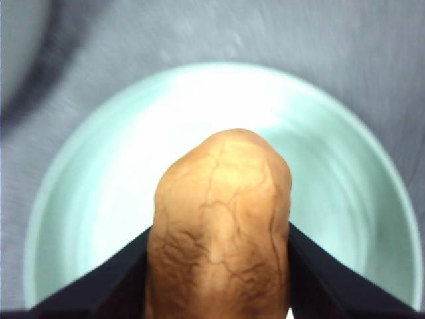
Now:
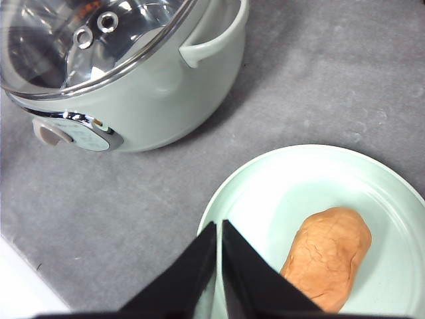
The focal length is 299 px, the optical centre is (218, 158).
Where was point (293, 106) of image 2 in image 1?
[142, 37]
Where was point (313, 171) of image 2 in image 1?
[185, 112]
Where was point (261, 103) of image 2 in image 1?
[99, 45]
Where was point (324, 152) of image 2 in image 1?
[188, 79]
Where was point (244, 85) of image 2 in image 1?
[69, 29]
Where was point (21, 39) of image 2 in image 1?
out of view
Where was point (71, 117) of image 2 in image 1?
out of view
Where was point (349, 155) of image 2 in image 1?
[221, 72]
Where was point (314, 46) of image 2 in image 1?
out of view
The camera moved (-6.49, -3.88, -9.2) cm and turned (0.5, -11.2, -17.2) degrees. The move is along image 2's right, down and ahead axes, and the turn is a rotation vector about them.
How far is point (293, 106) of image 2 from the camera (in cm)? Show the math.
Match in image 1: (142, 37)
Lens distortion: small
Without the rotation = (142, 37) rotated by (-0.5, 11.2, 17.2) degrees = (239, 34)
Disparity in y = 34 - 106 = -72 px
Pixels from centre = 34 - 158 = -124 px
Depth = (focal length * move down - pixels from centre * move ahead) / disparity = (299 * (-3.88) - (-124) * (-9.2)) / (-72) = (-1160.12 - 1140.8) / (-72) = -2300.92 / (-72) = 32.0 cm
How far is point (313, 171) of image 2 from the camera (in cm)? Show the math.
Match in image 1: (185, 112)
Lens distortion: small
Without the rotation = (185, 112) rotated by (-0.5, 11.2, 17.2) degrees = (257, 116)
Disparity in x = 257 - 313 = -56 px
Pixels from centre = 257 - 218 = 39 px
Depth = (focal length * move right - pixels from centre * move ahead) / disparity = (299 * (-6.49) - 39 * (-9.2)) / (-56) = (-1940.51 - (-358.8)) / (-56) = -1581.71 / (-56) = 28.2 cm
